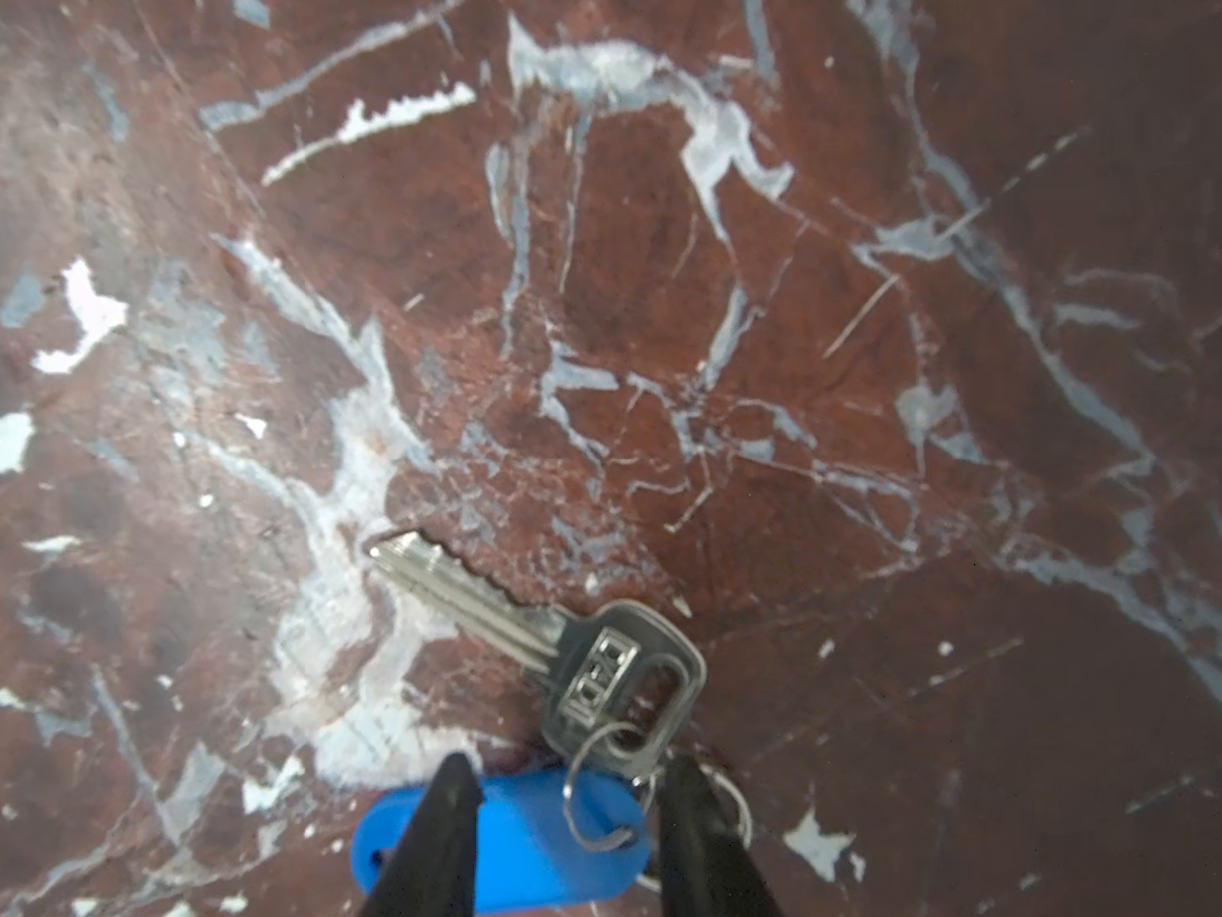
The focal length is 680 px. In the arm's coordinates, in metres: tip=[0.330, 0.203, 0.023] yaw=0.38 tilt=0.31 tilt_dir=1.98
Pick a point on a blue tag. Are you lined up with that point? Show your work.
Blue tag: at (540, 871)
Going straight down, the gripper lands at: (552, 727)
Error right in the picture ≈ -0.002 m
Error up in the picture ≈ -0.021 m
Picture right, in the arm's axes = (cos(yaw), sin(yaw)) = (cos(0.38), sin(0.38)) = (0.929, 0.371)
Picture up, in the arm's axes = (-sin(yaw), cos(yaw)) = (-0.371, 0.929)
Move = error right * picture right + error up * picture up = -0.002 * (0.929, 0.371) + (-0.021) * (-0.371, 0.929) = (0.006, -0.020) m
New position = tip + move = (0.330, 0.203) + (0.006, -0.020) = (0.336, 0.183) m
Distance to move = sqrt(0.006^2 + (-0.020)^2) = 0.021 m
Lined up (within 0.02 m)? 0.021 >= 0.02, so no
